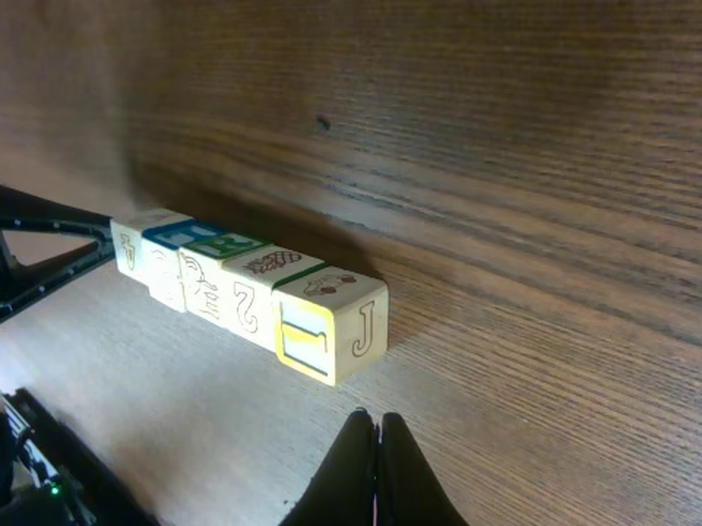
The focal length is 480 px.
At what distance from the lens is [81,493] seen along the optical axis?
462 millimetres

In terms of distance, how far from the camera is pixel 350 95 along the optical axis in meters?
0.16

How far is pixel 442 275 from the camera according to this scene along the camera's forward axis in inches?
6.25

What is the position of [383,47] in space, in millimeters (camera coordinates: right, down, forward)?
(11, -69, 150)

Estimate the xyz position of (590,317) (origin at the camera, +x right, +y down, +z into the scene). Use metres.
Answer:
(0.067, 0.015, 0.130)

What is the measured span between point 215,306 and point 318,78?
3.88 inches

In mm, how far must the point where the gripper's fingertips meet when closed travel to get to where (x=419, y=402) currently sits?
91

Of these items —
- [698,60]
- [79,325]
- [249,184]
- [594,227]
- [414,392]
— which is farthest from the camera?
[79,325]

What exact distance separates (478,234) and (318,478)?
0.10 meters

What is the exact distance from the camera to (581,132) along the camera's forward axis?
11.9cm

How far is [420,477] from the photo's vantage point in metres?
0.07

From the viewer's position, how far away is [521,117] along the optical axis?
128 mm

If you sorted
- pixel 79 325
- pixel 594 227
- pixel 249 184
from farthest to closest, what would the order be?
pixel 79 325
pixel 249 184
pixel 594 227

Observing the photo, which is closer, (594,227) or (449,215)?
(594,227)

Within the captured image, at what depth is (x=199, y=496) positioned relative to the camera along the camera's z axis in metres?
0.34

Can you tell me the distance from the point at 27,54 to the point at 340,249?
289mm

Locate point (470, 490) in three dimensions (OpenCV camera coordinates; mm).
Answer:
(45, 85, 176)

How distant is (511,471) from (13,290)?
0.789 ft

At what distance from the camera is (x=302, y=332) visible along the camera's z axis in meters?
0.17

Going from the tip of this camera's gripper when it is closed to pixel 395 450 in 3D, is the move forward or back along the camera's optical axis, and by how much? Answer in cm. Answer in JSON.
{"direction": "back", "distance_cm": 2.1}

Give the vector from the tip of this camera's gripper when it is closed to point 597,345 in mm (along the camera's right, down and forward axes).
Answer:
(66, -11, 36)

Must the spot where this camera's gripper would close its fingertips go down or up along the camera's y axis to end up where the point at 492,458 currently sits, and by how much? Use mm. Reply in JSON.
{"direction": "down", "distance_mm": 35}

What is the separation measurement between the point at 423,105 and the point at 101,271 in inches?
11.21

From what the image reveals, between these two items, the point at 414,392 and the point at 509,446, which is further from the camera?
the point at 414,392

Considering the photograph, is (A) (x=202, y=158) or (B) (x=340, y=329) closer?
(B) (x=340, y=329)

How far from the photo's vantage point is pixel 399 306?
174 millimetres
